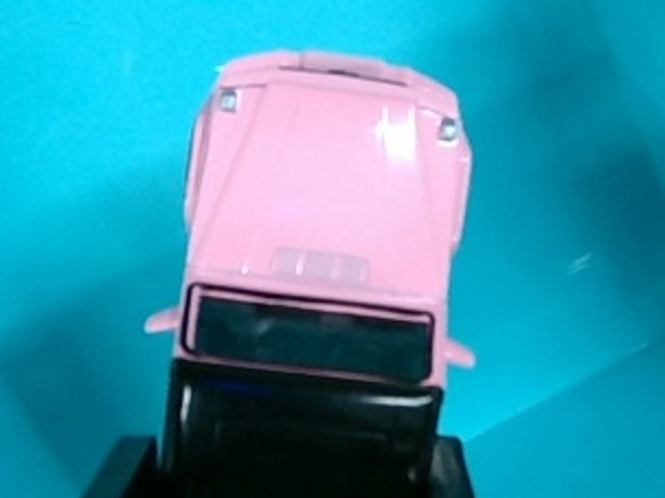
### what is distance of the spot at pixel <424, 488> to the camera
14.0 centimeters, roughly.

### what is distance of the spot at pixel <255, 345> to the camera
14.1 centimeters, roughly.

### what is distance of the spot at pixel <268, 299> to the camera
14.2 centimeters, roughly.

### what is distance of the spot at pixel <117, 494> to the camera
14.0 centimeters, roughly.

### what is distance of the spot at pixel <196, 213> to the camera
14.3 centimeters, roughly.

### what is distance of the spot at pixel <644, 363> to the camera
26.8 centimeters, roughly.

